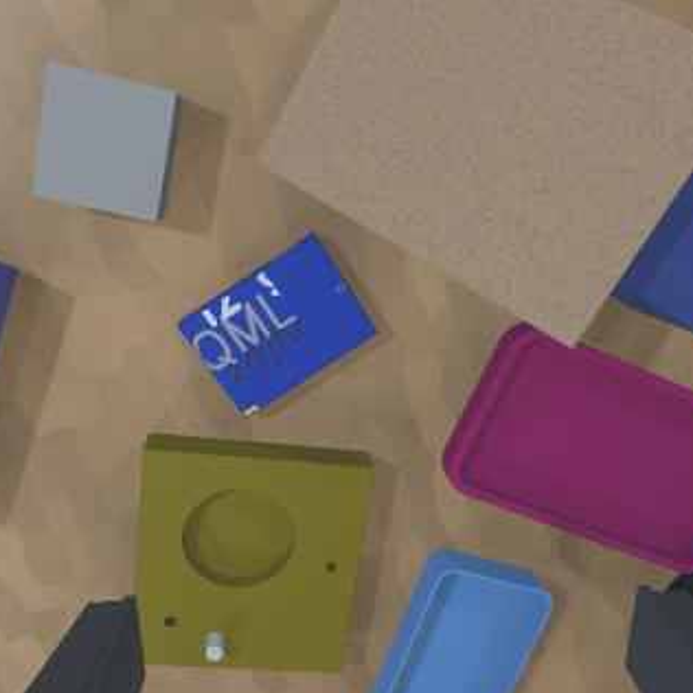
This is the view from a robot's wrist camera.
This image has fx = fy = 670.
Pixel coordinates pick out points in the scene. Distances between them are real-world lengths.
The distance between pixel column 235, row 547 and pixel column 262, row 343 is 9.1 centimetres.
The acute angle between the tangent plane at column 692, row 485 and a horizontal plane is 0 deg.
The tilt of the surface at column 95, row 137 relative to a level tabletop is 0 deg.
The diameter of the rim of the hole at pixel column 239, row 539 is 4.6 centimetres.
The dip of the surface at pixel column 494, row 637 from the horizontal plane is 0 deg.
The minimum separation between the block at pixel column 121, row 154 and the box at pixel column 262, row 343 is 3.5 centimetres.
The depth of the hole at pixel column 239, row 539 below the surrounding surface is 0.8 centimetres.
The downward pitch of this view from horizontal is 73 deg.
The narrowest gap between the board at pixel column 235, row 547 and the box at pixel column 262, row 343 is 1.4 centimetres.
